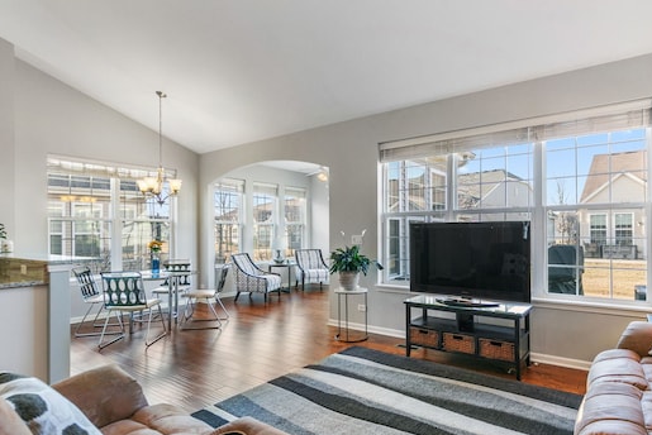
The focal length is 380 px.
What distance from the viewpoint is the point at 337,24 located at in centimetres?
339

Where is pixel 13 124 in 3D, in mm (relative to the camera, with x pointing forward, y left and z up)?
(4770, 3604, 1069)

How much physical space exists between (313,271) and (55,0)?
5873 mm

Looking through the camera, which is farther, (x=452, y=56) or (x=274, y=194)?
(x=274, y=194)

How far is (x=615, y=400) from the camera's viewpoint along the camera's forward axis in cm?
164

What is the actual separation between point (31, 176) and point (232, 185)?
3.14 meters

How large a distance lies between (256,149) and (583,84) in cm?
437

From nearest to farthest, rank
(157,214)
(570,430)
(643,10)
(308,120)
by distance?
1. (570,430)
2. (643,10)
3. (308,120)
4. (157,214)

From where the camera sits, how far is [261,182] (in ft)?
27.3

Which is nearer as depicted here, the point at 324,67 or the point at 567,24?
the point at 567,24

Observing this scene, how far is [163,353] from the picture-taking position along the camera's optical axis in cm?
408

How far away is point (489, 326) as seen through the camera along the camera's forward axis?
358 cm

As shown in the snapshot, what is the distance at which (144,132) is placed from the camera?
645 centimetres

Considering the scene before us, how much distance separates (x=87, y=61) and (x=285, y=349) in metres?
4.21

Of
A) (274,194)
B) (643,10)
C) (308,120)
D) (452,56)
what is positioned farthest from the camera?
(274,194)

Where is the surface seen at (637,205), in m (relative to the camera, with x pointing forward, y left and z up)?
(3.12, -2.70, 0.10)

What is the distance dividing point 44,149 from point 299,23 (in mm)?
4162

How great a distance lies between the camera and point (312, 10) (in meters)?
3.28

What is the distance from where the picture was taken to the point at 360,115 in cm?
477

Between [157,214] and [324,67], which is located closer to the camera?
[324,67]

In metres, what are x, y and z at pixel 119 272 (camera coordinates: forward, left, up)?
(5.75, 2.96, -0.81)

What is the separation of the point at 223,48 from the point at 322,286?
588cm

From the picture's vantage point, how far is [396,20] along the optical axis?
319cm
